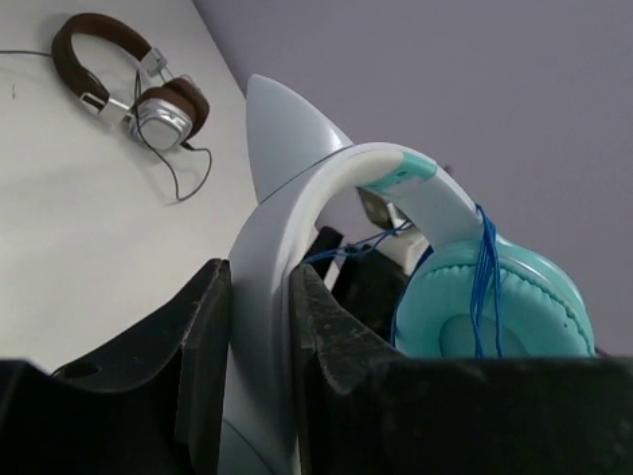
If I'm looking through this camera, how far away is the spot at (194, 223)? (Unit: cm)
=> Its depth is about 66.7cm.
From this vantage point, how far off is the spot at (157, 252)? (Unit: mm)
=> I'd say 594mm.
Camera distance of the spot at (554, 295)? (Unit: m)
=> 0.209m, roughly.
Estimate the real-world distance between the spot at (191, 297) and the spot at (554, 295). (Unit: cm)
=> My estimate is 15.3cm.
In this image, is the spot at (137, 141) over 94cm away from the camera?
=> no
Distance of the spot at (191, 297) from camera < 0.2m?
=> yes
